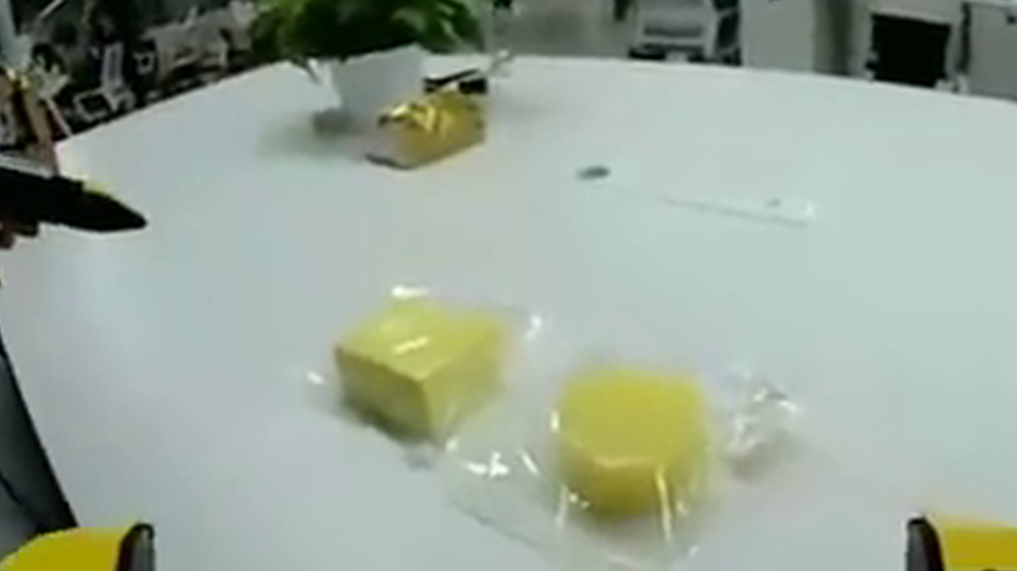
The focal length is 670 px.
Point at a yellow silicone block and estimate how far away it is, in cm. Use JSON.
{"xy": [629, 425], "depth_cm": 31.6}
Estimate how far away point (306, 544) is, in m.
0.31
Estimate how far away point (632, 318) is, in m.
0.48
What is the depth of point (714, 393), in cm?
38.5
